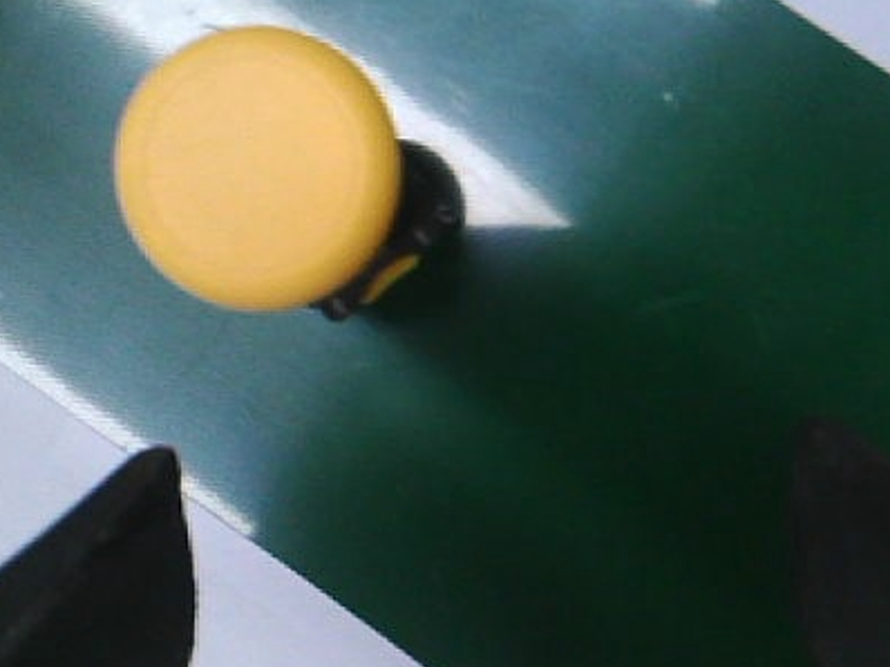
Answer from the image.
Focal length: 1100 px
To line up with the yellow button @ 258,151, the gripper must shift left.
The axial distance from the jaws to the yellow button @ 258,151 is 1.8 centimeters.
